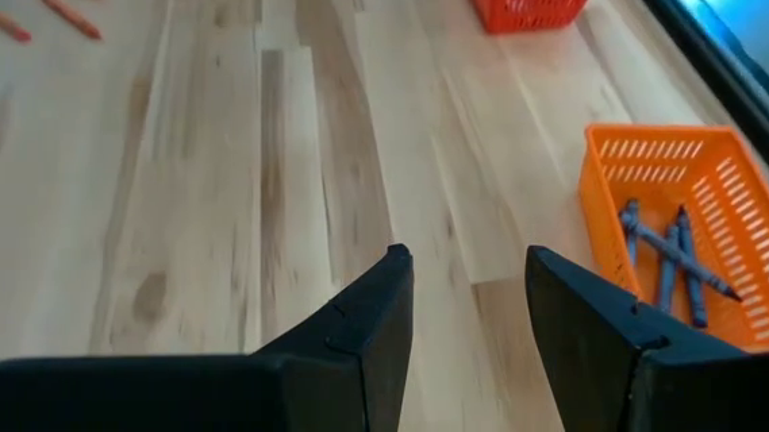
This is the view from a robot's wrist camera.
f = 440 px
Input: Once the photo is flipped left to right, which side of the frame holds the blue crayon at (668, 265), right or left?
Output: left
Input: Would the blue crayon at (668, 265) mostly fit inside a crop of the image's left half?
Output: no
